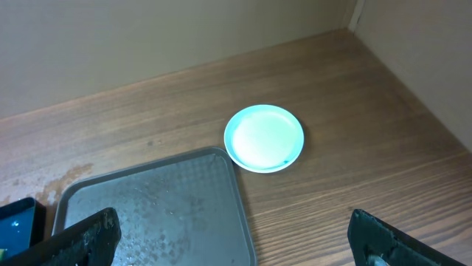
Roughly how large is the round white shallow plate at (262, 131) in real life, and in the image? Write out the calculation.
Physical size ≈ 18.7 cm
Opposite edges: (224, 138), (303, 138)
Size in pixels = 303 - 224 = 79 px
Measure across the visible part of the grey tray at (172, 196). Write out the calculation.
Physical size ≈ 42.2 cm
Opposite edges: (57, 206), (243, 206)
Size in pixels = 243 - 57 = 186 px
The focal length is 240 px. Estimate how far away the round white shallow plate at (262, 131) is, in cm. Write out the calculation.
Depth = focal length · physical size / size in pixels = 240 · 18.7 / 79 = 56.8 cm
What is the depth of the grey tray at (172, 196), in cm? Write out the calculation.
Depth = focal length · physical size / size in pixels = 240 · 42.2 / 186 = 54.5 cm
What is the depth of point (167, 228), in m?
0.493
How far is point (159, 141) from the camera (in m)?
0.625
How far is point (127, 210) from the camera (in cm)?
52.5
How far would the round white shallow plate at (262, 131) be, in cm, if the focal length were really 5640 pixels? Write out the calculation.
Depth = focal length · physical size / size in pixels = 5640 · 18.7 / 79 = 1335.0 cm
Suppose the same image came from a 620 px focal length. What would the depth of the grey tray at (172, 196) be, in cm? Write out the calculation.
Depth = focal length · physical size / size in pixels = 620 · 42.2 / 186 = 140.7 cm
